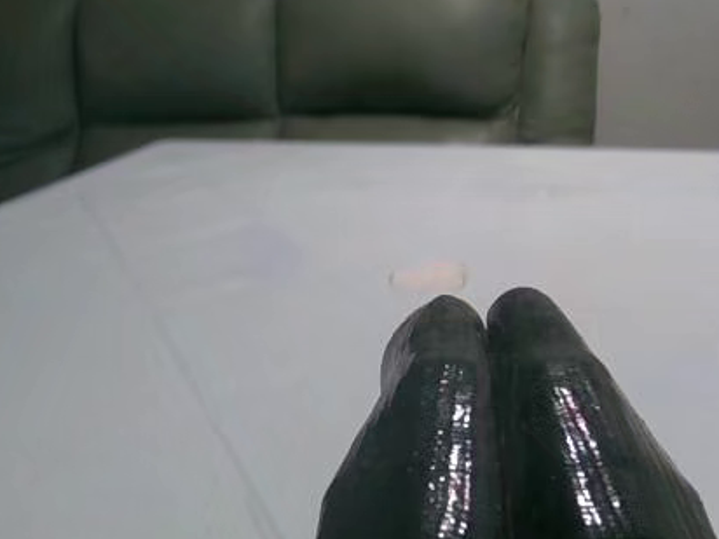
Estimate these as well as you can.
How far is the surface at (405, 335) from me, looking through this camera? [metres] Answer in JSON.
=> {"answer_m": 0.092}
Depth-wise, which is further back, the surface at (379, 274) or the surface at (264, 456)? Answer in JSON.
=> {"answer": "surface at (379, 274)"}
Of the surface at (355, 468) and the surface at (398, 285), which one is farther from the camera? Answer in JSON.
=> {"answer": "surface at (398, 285)"}
From the camera, how far is the surface at (365, 278)? [metres] Answer in JSON.
=> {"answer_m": 0.431}
How far into the scene is the surface at (196, 525), counting from the camera? [metres] Answer in JSON.
=> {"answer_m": 0.230}
If you stretched a string from the surface at (264, 456) straight to the surface at (405, 335), how long would it be? [metres] Answer in JSON.
=> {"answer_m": 0.186}
